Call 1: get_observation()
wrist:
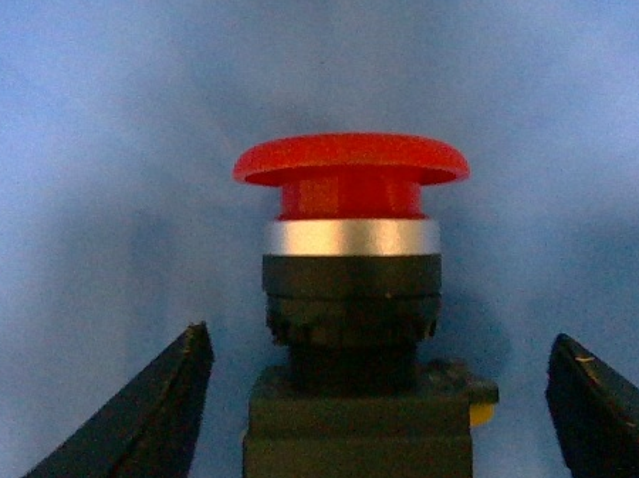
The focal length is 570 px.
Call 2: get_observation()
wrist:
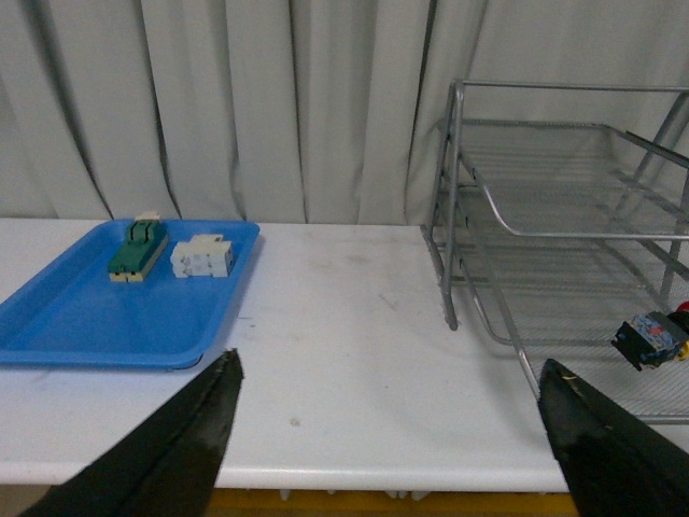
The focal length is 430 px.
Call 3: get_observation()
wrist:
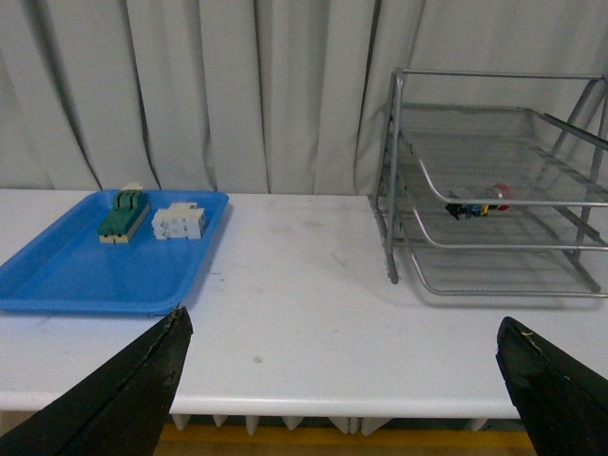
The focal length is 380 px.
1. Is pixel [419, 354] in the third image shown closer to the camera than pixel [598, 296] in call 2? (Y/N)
Y.
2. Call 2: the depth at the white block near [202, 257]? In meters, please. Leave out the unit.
0.578
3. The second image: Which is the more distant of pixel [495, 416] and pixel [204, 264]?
pixel [204, 264]
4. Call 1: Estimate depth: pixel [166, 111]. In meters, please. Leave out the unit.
0.121
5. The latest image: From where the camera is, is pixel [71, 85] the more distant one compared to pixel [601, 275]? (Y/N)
Y.
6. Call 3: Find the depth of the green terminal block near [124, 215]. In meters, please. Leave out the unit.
0.616
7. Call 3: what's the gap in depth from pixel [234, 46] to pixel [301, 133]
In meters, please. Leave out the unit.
0.093
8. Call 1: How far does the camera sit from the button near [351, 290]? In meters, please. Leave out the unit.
0.090
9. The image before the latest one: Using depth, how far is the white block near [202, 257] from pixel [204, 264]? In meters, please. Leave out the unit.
0.010
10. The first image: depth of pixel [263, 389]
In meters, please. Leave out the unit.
0.092
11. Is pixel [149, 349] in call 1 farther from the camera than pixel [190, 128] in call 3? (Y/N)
N.
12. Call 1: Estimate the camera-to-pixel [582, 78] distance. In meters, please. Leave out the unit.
0.124
